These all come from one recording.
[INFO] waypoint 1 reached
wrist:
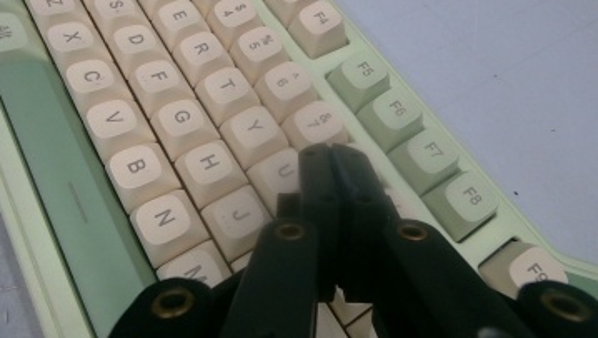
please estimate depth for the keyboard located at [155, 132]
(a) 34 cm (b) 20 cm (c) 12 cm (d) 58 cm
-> c
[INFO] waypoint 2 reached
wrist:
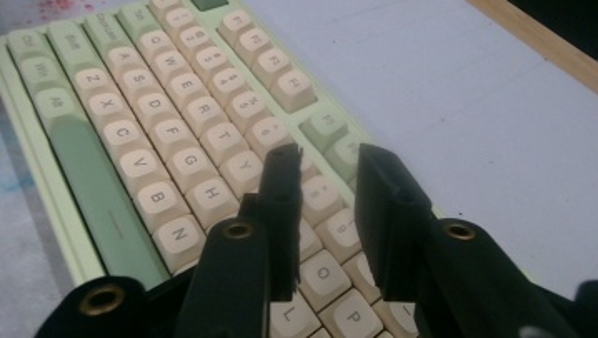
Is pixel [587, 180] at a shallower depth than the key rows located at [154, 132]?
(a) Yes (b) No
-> b
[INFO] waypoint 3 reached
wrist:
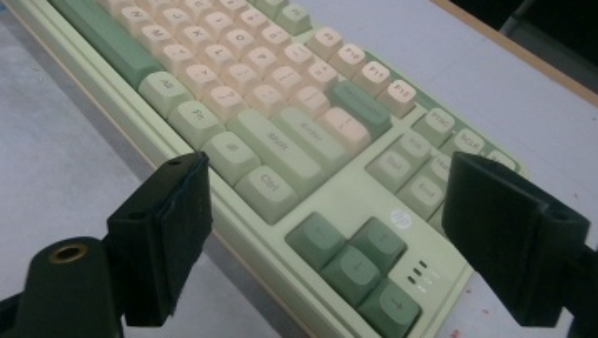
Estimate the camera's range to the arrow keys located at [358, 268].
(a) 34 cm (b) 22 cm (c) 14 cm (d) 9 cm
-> c
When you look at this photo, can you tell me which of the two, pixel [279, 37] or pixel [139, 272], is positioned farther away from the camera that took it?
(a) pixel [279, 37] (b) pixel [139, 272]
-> a
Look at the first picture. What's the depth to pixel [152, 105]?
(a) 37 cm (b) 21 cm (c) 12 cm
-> c
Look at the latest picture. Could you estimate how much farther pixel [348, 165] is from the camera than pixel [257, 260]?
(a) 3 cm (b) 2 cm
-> a
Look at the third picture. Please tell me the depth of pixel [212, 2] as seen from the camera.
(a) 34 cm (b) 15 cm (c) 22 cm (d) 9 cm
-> c
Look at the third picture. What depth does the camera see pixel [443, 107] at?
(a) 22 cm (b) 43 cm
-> a
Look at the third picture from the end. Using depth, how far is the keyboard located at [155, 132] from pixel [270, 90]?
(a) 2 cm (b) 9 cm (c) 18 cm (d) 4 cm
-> d
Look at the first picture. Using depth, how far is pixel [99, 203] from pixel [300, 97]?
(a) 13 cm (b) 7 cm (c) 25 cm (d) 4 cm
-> b
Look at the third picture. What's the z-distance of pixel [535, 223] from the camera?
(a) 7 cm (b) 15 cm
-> a
